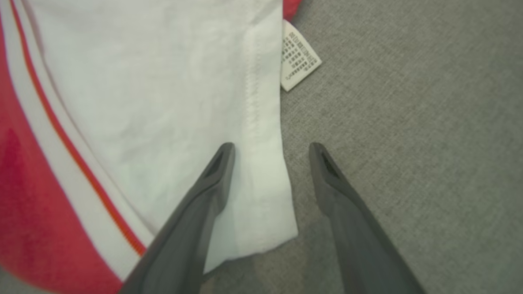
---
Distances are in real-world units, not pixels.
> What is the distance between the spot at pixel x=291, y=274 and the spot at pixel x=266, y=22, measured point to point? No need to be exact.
~12 centimeters
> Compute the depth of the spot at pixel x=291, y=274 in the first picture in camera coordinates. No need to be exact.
~10 centimeters
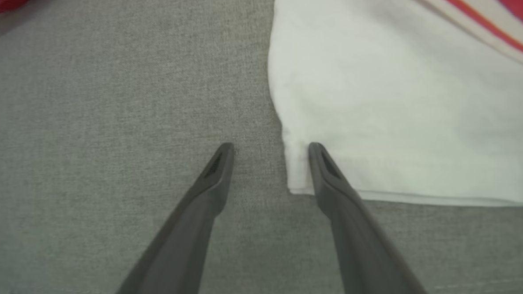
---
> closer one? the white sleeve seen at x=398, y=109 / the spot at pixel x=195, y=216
The spot at pixel x=195, y=216
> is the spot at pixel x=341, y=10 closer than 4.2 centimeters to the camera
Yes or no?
No
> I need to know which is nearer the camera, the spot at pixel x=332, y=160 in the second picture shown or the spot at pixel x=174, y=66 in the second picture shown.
The spot at pixel x=332, y=160 in the second picture shown
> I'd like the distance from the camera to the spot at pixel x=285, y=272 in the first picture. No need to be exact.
~10 centimeters
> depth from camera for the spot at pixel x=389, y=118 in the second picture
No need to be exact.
~10 centimeters
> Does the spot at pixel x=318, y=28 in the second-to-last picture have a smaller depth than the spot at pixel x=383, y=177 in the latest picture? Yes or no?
No
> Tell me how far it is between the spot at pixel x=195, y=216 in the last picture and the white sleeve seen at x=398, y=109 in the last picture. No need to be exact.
~10 centimeters
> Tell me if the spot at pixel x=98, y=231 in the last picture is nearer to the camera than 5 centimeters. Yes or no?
No
